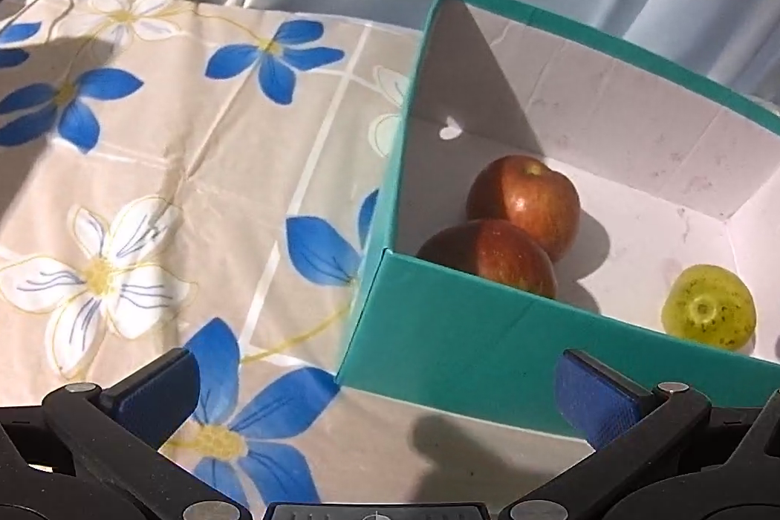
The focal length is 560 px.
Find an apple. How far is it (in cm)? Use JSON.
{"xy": [494, 249], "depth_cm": 22.9}
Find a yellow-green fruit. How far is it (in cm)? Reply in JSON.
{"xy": [709, 307], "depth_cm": 26.1}
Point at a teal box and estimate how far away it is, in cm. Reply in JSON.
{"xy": [684, 173], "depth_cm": 36.5}
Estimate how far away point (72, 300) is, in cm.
24.6
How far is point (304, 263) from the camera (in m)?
0.29
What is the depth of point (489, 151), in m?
0.38
